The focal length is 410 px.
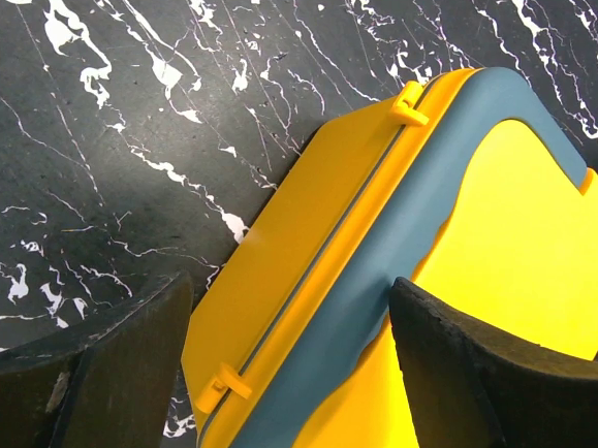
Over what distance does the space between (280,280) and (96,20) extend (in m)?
0.194

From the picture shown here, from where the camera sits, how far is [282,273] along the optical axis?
182 mm

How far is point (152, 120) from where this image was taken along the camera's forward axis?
257 mm

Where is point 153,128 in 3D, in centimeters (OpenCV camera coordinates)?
(-9.3, -6.1, 25.7)

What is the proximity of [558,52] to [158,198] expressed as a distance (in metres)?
0.389

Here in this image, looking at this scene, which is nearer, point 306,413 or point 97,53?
point 306,413

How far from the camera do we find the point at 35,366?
66 mm

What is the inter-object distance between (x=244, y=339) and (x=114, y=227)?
0.433 ft

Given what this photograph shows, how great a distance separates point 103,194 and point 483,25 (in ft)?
1.098

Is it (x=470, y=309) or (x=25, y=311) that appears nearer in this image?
(x=470, y=309)

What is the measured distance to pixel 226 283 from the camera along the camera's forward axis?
0.246 m

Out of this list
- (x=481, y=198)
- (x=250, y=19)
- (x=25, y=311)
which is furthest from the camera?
(x=250, y=19)

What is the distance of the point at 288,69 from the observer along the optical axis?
0.946ft

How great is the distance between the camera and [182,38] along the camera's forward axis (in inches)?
10.21

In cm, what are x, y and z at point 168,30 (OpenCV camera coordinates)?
(-8.2, -12.2, 25.6)

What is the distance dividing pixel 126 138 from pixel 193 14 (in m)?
0.091

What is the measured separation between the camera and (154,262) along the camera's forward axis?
26.5 centimetres

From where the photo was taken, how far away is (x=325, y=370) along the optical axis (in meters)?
0.142

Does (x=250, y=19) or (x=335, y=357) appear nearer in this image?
(x=335, y=357)

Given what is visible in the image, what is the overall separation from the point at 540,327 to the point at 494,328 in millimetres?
112

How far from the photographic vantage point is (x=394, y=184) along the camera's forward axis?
6.22 inches

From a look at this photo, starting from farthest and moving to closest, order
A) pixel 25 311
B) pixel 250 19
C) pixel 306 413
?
1. pixel 250 19
2. pixel 25 311
3. pixel 306 413

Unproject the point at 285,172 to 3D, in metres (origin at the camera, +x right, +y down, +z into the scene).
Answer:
(-0.010, -0.037, 0.294)
